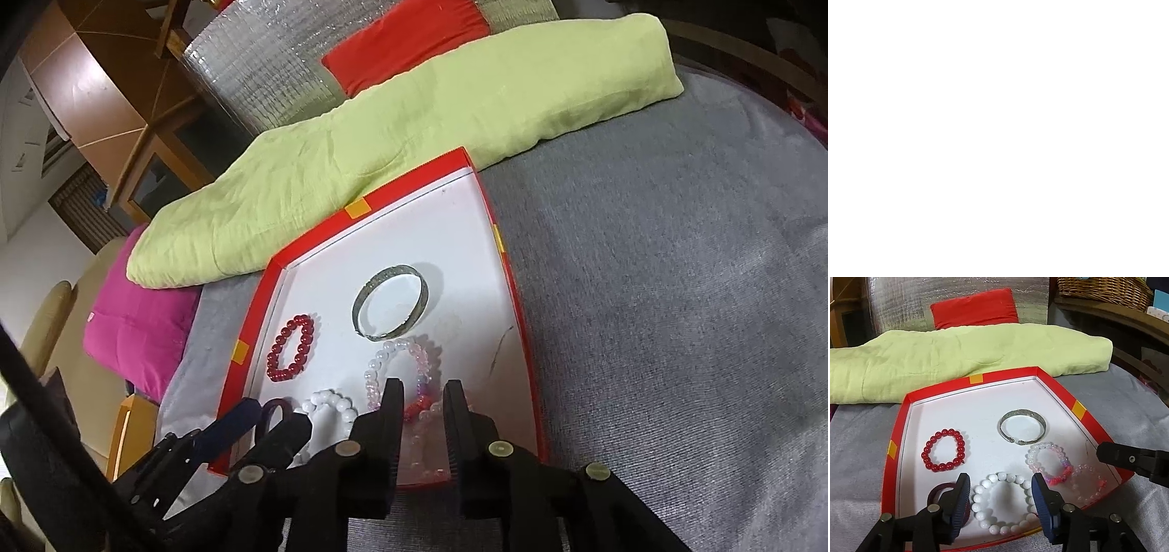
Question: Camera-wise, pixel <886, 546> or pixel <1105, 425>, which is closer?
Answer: Pixel <886, 546>.

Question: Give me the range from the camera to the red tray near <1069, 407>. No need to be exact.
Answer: About 0.24 m.

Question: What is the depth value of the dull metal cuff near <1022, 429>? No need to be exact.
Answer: About 0.22 m.

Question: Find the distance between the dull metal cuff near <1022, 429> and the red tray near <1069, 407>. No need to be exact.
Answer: About 0.09 m.

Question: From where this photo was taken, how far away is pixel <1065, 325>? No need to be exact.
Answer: About 0.88 m.

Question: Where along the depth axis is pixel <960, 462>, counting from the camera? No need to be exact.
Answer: About 0.18 m.

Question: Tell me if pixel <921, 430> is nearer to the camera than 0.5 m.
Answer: Yes.

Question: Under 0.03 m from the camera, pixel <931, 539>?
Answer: No.

